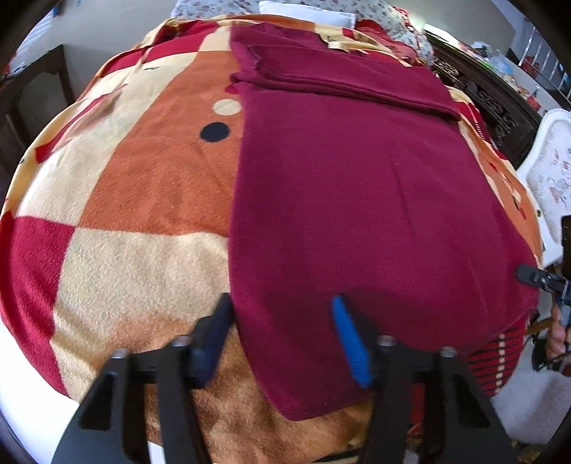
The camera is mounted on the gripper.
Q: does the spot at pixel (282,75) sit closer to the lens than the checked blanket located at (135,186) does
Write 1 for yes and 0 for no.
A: 0
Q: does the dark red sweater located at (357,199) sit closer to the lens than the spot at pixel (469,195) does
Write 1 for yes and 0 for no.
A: 1
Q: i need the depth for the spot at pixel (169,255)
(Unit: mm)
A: Approximately 124 mm
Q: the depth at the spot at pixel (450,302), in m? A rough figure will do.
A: Approximately 0.13 m
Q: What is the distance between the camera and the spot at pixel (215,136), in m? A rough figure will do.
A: Approximately 0.18 m
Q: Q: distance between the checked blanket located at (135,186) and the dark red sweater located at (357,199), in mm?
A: Approximately 171 mm
